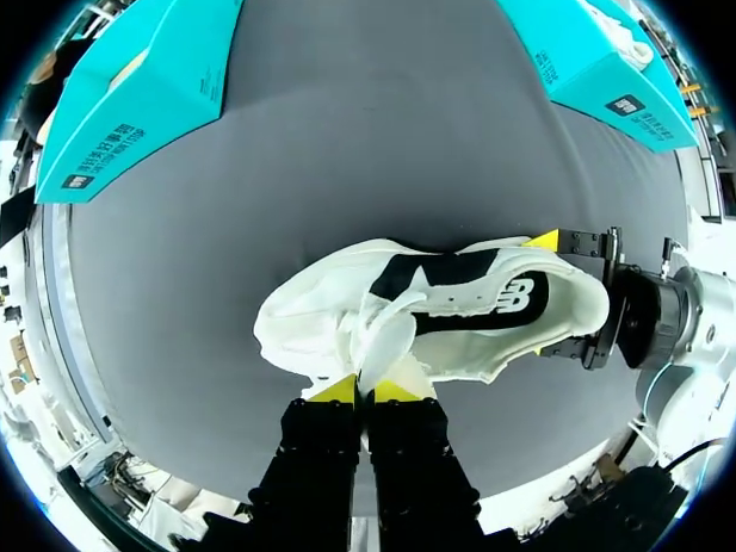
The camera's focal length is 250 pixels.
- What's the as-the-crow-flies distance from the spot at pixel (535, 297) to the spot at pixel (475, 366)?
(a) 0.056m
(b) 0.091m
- (b) 0.091m
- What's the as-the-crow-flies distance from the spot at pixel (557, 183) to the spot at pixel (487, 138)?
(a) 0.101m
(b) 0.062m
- (a) 0.101m
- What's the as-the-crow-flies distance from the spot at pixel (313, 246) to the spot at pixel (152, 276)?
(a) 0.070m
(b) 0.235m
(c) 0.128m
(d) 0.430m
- (b) 0.235m
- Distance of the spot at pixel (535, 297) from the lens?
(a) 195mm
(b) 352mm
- (a) 195mm
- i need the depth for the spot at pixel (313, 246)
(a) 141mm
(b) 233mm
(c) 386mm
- (b) 233mm
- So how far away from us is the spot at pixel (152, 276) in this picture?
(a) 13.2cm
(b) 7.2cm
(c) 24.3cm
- (c) 24.3cm
